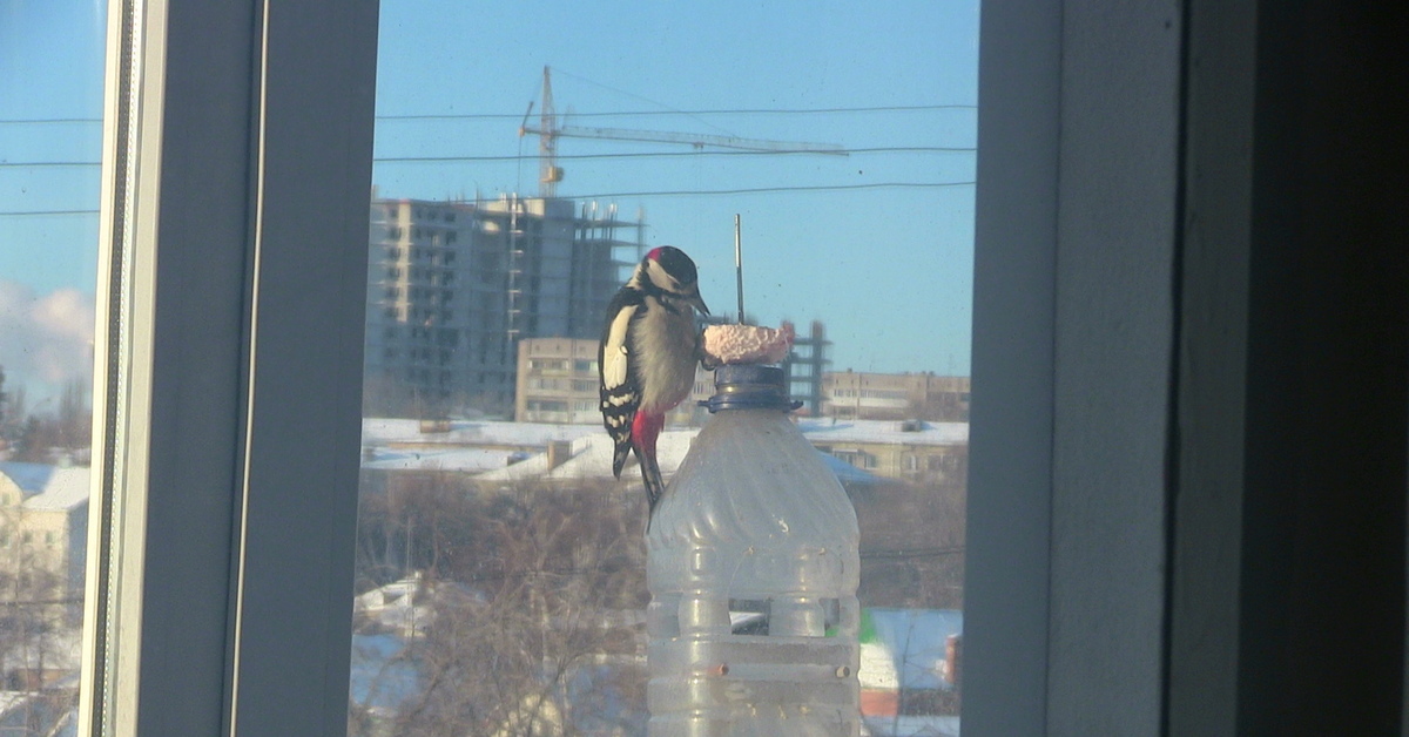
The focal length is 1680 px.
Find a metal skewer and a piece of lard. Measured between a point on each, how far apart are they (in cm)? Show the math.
Metal skewer: pixel (739, 266), depth ≈ 120.5 cm
Piece of lard: pixel (748, 343), depth ≈ 120.8 cm
Offset across the image ≈ 5.5 cm
Depth offset = 120.8 − 120.5 = 0.3 cm
Straight-line distance = √(offset across the image² + depth offset²) = √(5.5² + 0.3²) = 5.5 cm
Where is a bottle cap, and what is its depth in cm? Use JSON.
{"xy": [749, 390], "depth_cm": 119.1}
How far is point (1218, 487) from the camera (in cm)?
98.9
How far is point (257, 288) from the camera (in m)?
1.100
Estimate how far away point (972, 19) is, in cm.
118.1
